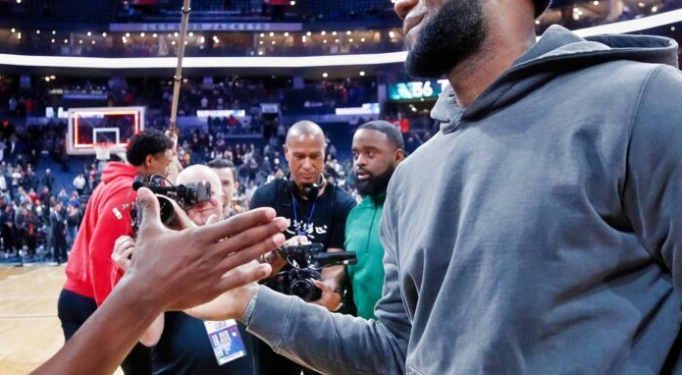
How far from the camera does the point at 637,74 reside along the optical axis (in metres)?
1.21

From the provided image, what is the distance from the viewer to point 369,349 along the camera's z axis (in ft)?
5.30

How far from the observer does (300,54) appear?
112 feet

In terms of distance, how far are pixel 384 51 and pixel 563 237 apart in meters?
33.8

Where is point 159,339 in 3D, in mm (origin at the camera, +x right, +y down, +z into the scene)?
(-785, 656, 2595)

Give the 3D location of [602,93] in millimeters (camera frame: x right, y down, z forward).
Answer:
(497, -181, 1225)

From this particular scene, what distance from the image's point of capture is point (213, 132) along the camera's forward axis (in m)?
29.1

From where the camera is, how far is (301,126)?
13.7ft

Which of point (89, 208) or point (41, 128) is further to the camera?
point (41, 128)

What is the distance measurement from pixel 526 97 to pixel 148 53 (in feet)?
110

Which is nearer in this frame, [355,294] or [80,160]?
[355,294]

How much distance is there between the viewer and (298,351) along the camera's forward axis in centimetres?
164

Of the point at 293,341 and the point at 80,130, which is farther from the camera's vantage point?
the point at 80,130

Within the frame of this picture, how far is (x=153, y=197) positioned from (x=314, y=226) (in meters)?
2.90

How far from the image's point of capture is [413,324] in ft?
4.71

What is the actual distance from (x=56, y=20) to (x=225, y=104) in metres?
10.2

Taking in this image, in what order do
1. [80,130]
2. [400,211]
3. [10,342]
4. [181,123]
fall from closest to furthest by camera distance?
[400,211], [10,342], [80,130], [181,123]

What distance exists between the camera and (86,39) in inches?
1267

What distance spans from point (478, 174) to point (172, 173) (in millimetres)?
3696

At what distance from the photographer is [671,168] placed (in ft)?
3.63

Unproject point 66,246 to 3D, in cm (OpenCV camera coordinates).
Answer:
(-735, 160, 1578)

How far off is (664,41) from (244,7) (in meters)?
35.8

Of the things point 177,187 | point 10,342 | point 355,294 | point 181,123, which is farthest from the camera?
point 181,123
